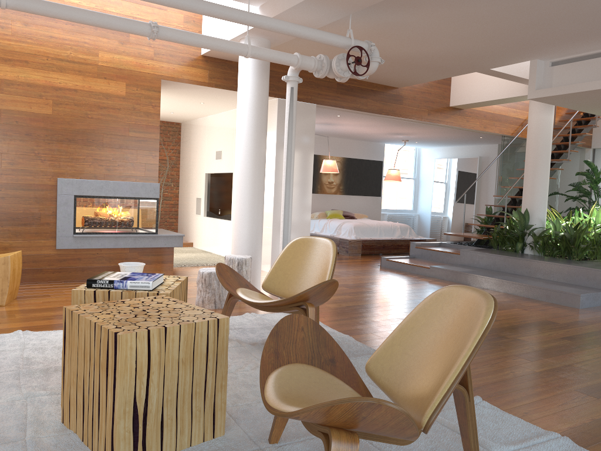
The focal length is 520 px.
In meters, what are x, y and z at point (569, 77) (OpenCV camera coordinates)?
(2.96, -1.63, 5.74)

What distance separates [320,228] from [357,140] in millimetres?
2728

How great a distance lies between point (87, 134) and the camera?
18.1ft

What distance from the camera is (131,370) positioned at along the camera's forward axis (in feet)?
6.27

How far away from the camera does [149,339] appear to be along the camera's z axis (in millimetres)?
1957

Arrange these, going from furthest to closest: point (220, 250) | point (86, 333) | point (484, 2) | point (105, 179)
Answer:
point (220, 250), point (105, 179), point (484, 2), point (86, 333)

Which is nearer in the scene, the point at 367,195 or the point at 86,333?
the point at 86,333

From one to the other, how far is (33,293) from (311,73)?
429cm

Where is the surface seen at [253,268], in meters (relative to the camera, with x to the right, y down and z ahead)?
(-0.49, 0.45, 5.48)

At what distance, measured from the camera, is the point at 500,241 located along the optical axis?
757cm

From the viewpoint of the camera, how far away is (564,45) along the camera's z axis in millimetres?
5367

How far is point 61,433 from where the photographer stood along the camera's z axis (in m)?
2.17

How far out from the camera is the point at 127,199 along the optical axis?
578cm

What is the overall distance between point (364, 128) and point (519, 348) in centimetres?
664

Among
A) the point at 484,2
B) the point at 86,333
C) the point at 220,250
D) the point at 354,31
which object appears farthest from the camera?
the point at 220,250

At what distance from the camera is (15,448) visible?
2024 millimetres

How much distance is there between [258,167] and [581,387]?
352 cm

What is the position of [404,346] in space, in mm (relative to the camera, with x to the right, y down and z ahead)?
(406, 474, 2038)

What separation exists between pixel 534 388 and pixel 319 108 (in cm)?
566

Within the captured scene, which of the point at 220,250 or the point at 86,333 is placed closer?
the point at 86,333

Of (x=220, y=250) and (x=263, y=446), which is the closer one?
(x=263, y=446)

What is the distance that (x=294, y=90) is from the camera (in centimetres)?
491

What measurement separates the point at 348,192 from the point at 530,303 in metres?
6.73
